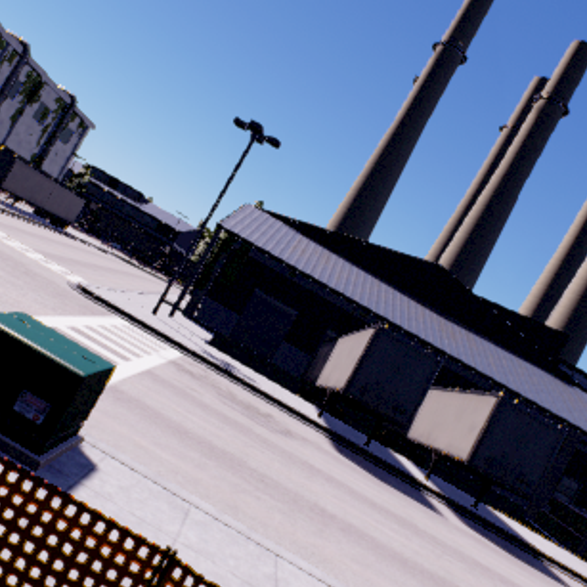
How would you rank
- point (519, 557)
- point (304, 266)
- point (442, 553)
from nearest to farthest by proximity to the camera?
point (442, 553) < point (519, 557) < point (304, 266)

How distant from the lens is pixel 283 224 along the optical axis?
3743 cm

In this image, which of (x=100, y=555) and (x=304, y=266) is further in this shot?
(x=304, y=266)

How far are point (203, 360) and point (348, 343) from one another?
21.5ft

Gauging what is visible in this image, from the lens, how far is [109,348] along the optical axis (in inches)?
632

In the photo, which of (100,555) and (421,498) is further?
(421,498)

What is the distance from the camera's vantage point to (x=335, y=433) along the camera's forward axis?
23436 mm

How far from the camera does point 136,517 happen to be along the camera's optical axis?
21.4ft

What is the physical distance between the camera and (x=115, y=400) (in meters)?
11.5

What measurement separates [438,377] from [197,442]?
27.8 meters

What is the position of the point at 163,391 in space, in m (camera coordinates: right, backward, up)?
(-3.22, -14.77, -2.39)

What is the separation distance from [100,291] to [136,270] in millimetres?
42388

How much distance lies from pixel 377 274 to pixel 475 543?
20.9 metres

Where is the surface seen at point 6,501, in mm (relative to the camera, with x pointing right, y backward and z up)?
(-1803, -3710, -1306)

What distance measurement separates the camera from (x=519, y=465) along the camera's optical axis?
21.9m

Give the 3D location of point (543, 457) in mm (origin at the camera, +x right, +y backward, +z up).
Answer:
(8672, -22060, -5760)

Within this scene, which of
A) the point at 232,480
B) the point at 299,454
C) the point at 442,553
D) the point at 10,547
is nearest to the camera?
the point at 10,547

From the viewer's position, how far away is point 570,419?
3200 cm

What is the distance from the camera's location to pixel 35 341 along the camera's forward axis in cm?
643

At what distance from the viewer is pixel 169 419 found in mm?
12430

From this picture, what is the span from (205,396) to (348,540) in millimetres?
6938

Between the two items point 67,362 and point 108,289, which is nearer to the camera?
point 67,362

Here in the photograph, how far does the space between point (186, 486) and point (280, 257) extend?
905 inches
